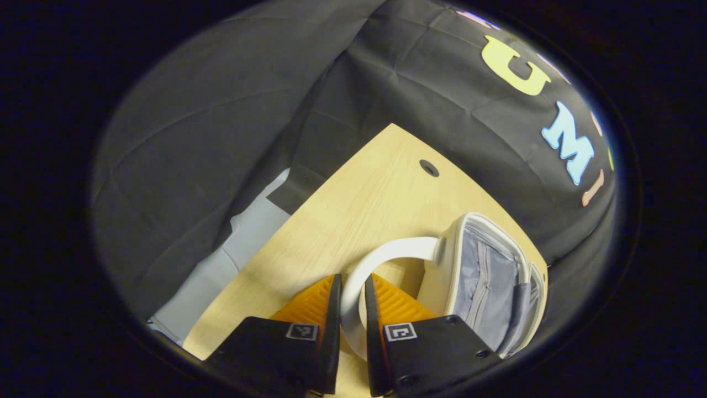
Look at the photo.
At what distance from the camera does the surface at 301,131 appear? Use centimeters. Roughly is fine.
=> 95 centimeters from the camera.
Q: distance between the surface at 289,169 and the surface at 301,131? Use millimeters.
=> That's roughly 341 millimeters.
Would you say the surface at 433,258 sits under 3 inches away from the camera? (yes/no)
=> No
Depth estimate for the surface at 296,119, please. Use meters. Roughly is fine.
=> About 0.76 meters.
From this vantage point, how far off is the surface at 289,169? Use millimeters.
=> The camera is 1172 millimeters from the surface at 289,169.
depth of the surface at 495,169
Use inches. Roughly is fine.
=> Its depth is about 25 inches.
